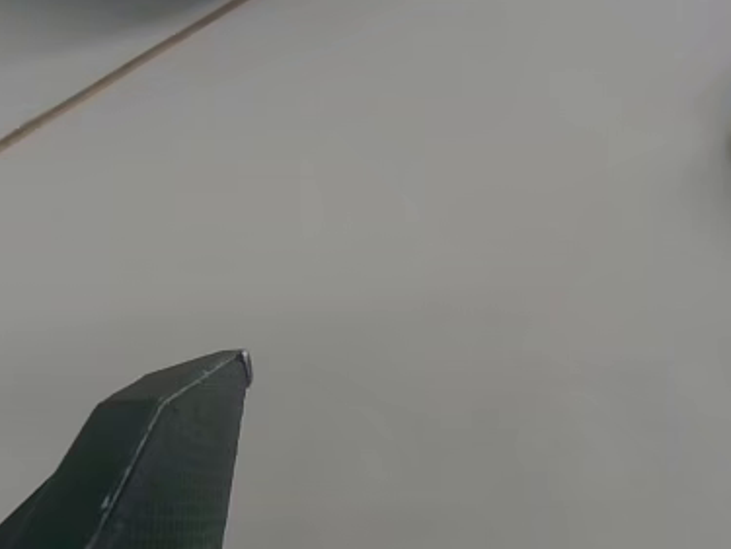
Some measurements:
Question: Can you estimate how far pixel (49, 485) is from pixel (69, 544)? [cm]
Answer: 0.9 cm.

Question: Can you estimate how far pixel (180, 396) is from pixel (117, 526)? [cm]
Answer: 1.8 cm.

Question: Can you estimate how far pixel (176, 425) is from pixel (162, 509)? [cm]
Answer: 0.9 cm.

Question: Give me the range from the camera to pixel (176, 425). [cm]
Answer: 7.6 cm.

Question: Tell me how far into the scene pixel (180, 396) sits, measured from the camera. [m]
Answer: 0.079 m.

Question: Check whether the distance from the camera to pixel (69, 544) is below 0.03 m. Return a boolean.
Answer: False

